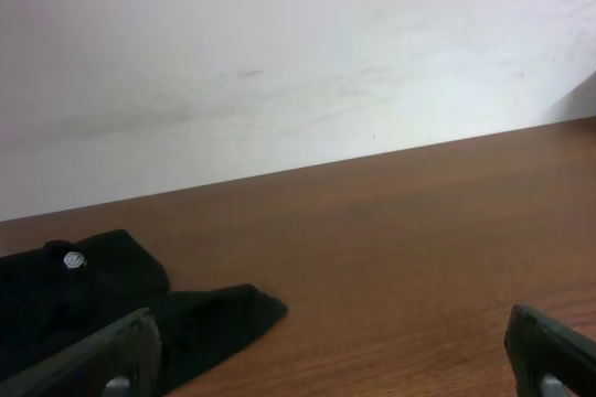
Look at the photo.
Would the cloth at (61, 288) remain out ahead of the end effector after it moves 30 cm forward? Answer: No.
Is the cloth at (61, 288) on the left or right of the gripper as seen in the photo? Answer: Left.
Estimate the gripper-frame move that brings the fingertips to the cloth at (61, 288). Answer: 25.0 cm to the left, 14.4 cm down and 18.4 cm forward.
